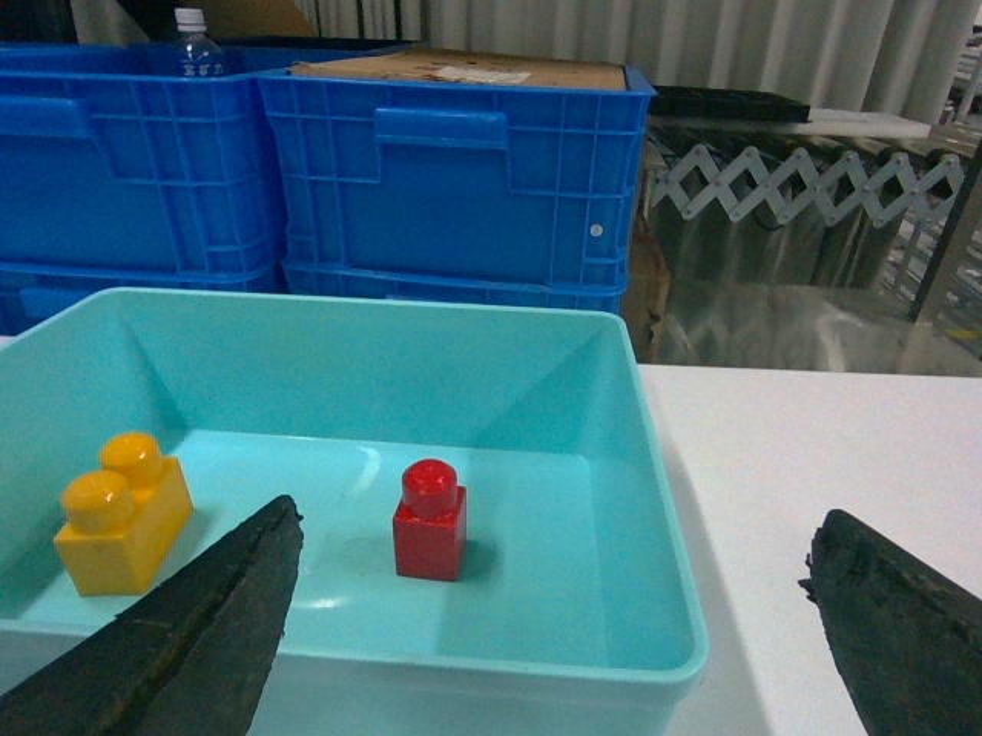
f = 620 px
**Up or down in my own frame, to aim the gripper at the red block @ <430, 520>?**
Down.

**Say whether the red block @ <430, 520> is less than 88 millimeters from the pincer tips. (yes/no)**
No.

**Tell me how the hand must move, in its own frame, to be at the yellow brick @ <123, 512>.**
Left by 182 millimeters, then down by 118 millimeters, then forward by 129 millimeters.

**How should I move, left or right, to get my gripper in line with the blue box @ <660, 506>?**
Right.

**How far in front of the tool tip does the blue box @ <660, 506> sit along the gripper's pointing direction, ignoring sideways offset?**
Approximately 91 millimeters.

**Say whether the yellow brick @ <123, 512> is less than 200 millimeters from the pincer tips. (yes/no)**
No.

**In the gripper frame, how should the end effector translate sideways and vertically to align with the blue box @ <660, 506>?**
Right by 46 millimeters, then down by 77 millimeters.

